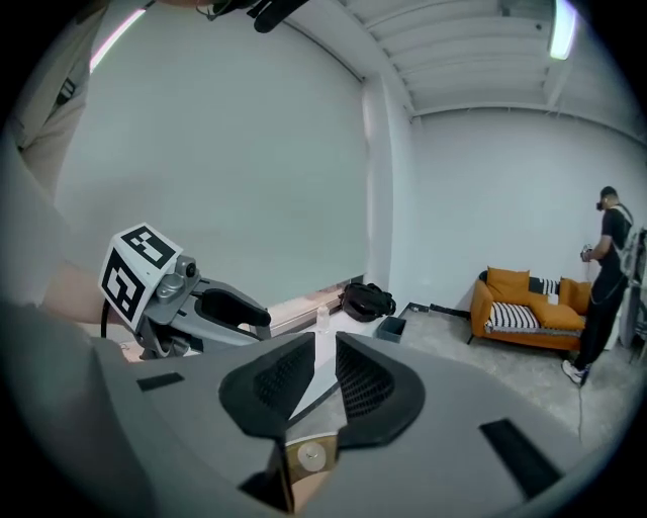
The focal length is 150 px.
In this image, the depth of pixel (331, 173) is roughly 87.0 cm.
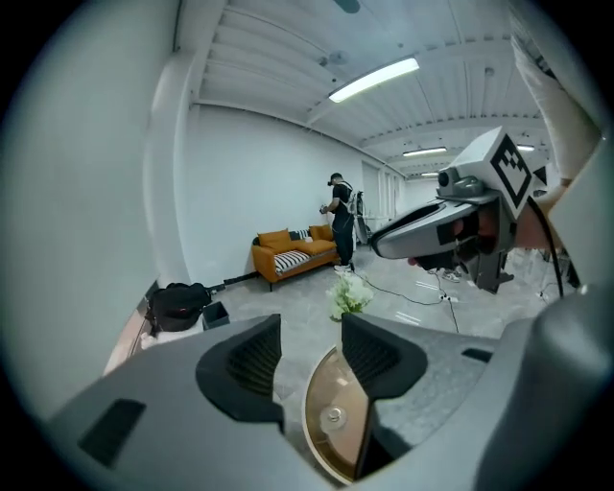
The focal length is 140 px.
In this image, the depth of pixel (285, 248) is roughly 235.6 cm.
